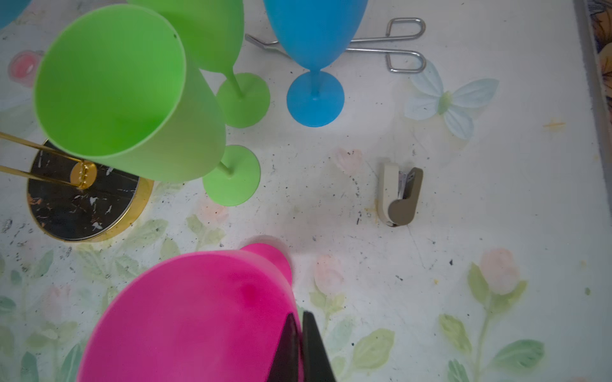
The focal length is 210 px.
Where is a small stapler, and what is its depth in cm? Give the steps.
Location: (398, 185)
Opposite edges: (379, 192), (417, 199)
Span in the image = √((417 − 379)² + (199 − 192)²) = 39 px
Physical span ≈ 3.9 cm
Depth = focal length × physical span ÷ span in the image = 210 × 3.9 ÷ 39 = 21.0 cm
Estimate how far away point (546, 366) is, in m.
0.216
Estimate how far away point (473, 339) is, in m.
0.225
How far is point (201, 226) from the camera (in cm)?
26.6
